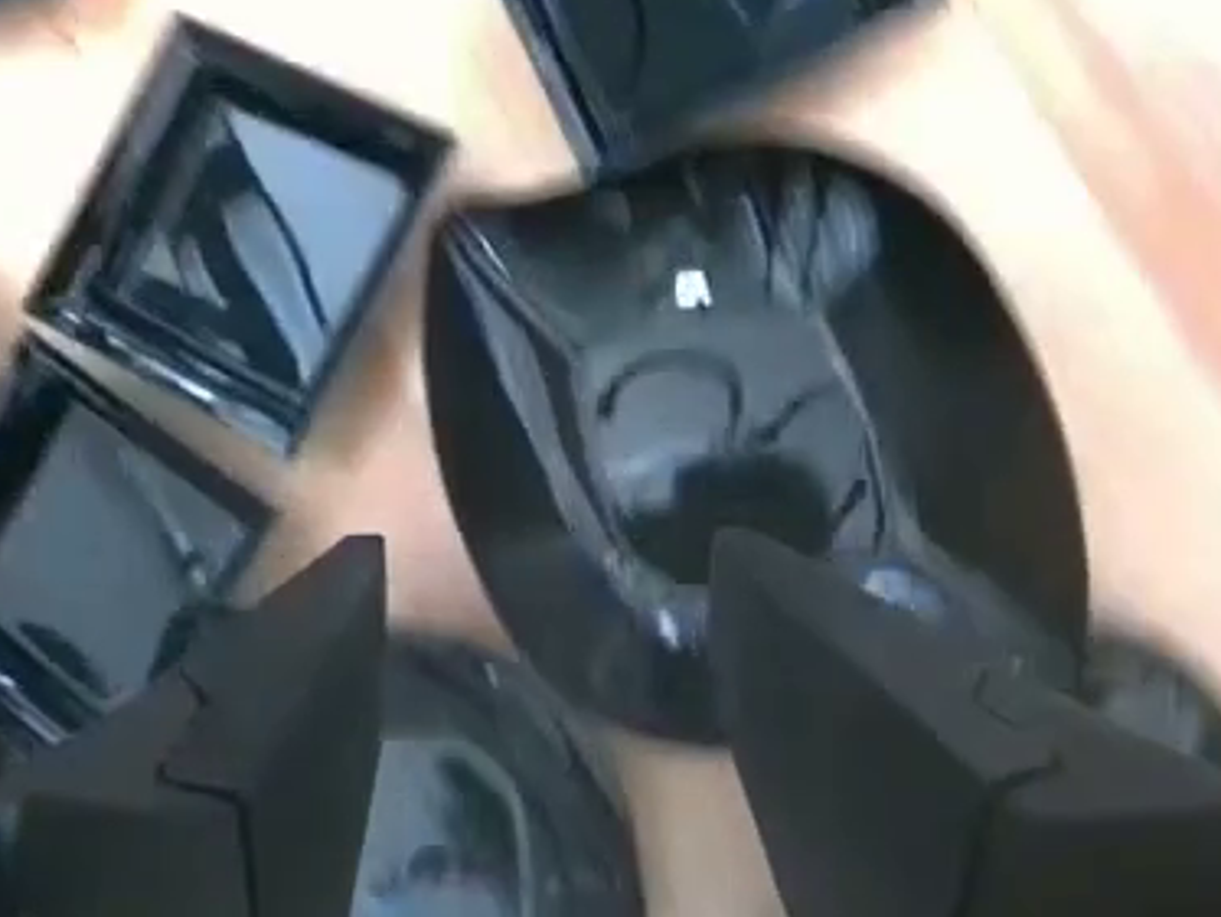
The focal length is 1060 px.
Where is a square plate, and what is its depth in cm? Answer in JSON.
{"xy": [230, 243], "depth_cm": 19.5}
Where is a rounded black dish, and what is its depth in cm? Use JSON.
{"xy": [723, 344], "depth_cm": 15.9}
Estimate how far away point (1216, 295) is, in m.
0.16
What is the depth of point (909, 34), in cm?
17.8
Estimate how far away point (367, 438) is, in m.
0.19
